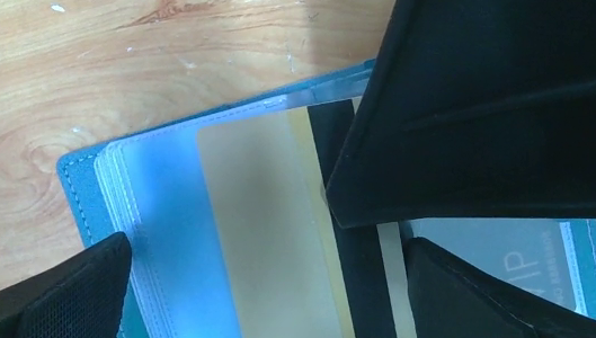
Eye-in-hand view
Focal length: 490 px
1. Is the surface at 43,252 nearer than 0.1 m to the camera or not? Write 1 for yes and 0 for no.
0
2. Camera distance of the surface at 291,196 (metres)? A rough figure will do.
About 0.14 m.
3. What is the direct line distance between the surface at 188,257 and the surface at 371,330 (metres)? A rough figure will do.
About 0.06 m.
